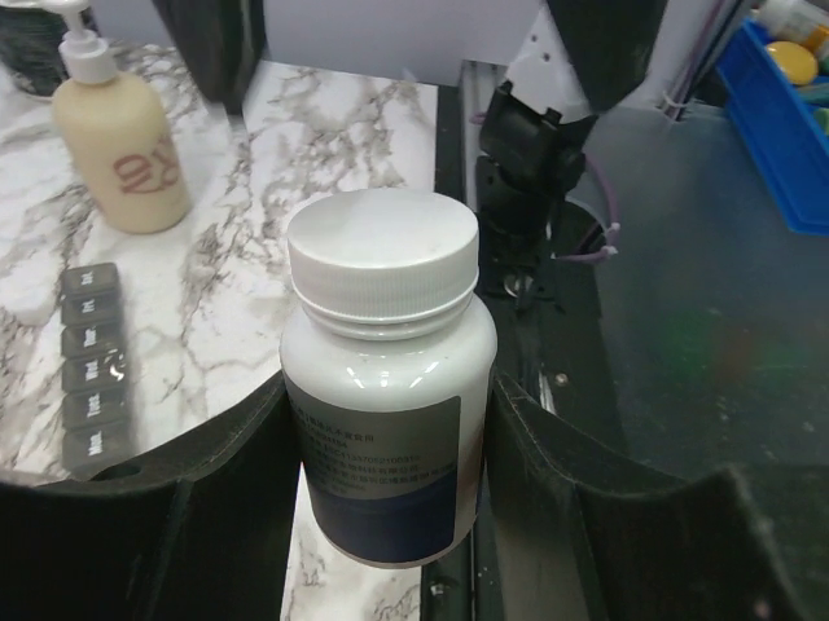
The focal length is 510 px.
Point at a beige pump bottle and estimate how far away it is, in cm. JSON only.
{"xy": [121, 148], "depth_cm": 38.4}
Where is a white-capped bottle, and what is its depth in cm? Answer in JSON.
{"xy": [382, 390], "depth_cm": 9.7}
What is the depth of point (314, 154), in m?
0.553
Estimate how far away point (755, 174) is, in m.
0.642
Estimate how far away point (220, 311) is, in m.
0.422
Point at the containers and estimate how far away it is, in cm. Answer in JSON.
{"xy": [91, 369], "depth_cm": 35.3}
